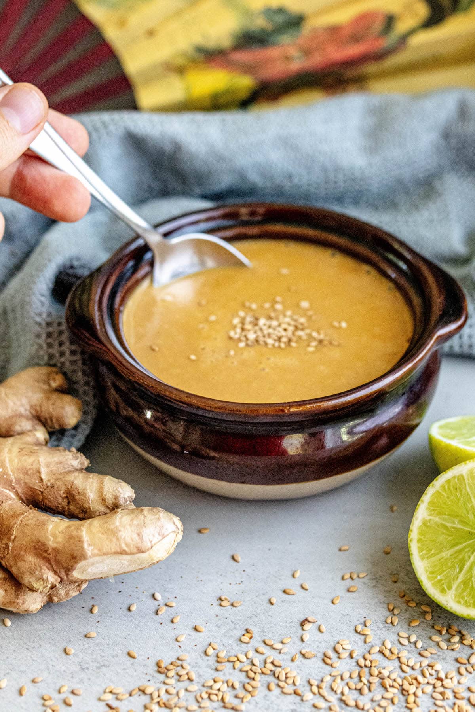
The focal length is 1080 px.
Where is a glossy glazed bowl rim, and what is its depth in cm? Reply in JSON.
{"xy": [260, 413], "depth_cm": 35.0}
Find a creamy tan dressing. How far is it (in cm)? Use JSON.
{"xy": [253, 295], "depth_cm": 43.3}
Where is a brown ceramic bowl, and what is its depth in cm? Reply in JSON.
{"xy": [265, 428], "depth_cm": 35.7}
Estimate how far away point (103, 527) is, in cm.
34.8
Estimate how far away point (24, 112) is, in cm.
35.3
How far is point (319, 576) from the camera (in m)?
0.375
